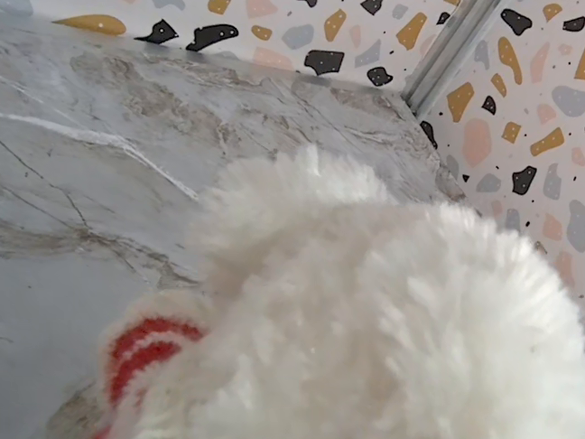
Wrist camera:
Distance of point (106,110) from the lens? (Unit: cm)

55.6 cm

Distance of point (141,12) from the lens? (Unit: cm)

65.3 cm

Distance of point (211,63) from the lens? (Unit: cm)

68.0 cm

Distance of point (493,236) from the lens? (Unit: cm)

10.8 cm

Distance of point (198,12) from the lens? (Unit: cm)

67.5 cm

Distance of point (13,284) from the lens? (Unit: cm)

42.0 cm

